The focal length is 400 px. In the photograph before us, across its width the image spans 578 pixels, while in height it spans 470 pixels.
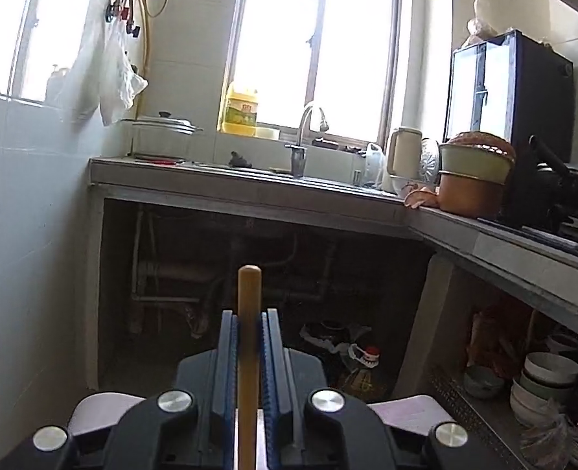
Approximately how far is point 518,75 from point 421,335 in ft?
2.736

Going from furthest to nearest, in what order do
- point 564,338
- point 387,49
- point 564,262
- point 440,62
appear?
point 387,49 → point 440,62 → point 564,338 → point 564,262

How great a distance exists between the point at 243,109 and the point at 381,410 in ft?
4.325

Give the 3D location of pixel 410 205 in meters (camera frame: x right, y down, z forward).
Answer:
(0.353, -0.083, 1.116)

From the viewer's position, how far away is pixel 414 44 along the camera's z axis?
1598 mm

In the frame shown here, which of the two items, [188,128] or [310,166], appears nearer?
[188,128]

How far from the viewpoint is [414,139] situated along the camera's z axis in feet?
4.668

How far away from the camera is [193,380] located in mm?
89

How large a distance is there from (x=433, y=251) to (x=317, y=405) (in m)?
1.207

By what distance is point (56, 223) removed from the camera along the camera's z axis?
809mm

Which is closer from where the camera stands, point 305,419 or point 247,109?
point 305,419

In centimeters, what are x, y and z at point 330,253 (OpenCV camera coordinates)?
(14.8, 6.5, 142.3)

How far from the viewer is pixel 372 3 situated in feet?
5.572

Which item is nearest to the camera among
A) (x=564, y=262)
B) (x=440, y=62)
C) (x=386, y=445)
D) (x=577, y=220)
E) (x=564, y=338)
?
(x=386, y=445)

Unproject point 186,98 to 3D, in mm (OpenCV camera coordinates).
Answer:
(-401, -552, 1500)

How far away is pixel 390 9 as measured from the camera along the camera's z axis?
5.630ft

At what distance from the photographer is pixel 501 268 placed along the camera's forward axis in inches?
28.07

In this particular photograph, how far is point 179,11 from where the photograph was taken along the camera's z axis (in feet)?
4.688

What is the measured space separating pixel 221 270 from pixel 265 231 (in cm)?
32.6

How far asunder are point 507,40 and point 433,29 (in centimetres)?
53.0

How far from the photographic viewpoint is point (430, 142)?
1.476 meters

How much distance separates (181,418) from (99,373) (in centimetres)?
131.5

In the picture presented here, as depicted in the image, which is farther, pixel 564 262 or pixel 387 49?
pixel 387 49
